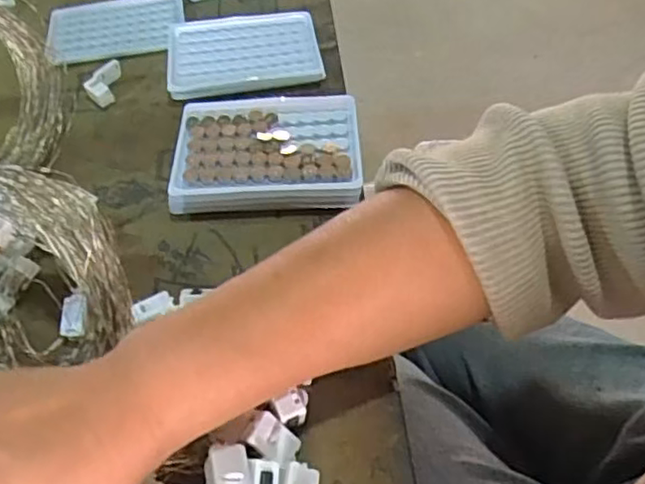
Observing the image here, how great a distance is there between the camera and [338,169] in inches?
17.05

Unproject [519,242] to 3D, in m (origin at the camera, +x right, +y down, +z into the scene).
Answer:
(0.090, 0.000, 0.302)

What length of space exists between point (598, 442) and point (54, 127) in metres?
0.503

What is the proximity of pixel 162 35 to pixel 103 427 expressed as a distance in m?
0.421

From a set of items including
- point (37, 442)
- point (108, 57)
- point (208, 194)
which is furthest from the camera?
point (108, 57)

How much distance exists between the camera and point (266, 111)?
0.474 m

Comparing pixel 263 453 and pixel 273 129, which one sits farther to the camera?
pixel 273 129

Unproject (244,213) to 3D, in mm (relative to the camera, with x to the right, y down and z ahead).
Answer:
(-54, -20, 444)

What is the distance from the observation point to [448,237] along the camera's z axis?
307mm

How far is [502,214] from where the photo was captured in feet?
0.982

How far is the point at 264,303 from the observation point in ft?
0.979

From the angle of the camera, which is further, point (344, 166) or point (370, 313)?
point (344, 166)

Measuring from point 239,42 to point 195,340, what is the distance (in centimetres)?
35.3

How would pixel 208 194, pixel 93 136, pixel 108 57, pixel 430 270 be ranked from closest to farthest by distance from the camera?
1. pixel 430 270
2. pixel 208 194
3. pixel 93 136
4. pixel 108 57

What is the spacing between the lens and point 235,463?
12.15 inches

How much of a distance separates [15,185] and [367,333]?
7.79 inches

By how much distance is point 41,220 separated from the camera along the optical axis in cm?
33.4

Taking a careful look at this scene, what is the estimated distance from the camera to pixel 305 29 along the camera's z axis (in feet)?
1.868

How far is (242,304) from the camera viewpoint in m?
0.299

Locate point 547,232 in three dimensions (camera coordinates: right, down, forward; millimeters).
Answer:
(107, -5, 313)

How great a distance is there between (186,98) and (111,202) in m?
0.119

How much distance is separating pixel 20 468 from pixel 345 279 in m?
0.152

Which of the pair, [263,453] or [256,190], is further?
[256,190]
